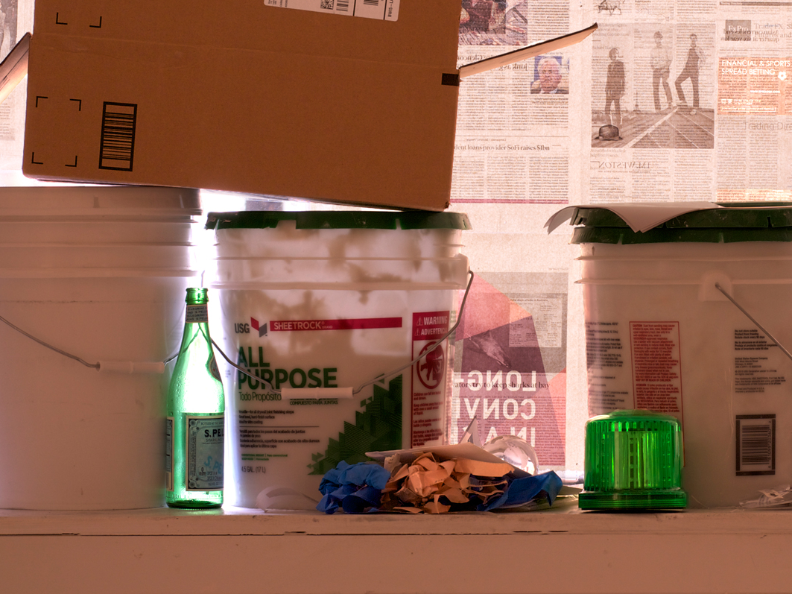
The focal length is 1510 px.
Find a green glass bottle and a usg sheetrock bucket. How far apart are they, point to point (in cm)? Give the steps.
Green glass bottle: at (195, 415), depth ≈ 175.9 cm
Usg sheetrock bucket: at (710, 336), depth ≈ 174.8 cm
Gap in the image plane ≈ 60.4 cm
Depth gap = 175.9 − 174.8 = 1.1 cm
Distance = √(gap in the image plane² + depth gap²) = √(60.4² + 1.1²) = 60.4 cm
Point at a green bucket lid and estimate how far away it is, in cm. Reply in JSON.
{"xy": [714, 223], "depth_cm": 174.5}
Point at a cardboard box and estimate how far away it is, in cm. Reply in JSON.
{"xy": [237, 57], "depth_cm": 170.0}
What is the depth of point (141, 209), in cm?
176.4
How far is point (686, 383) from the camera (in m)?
1.751
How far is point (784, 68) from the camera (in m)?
2.303
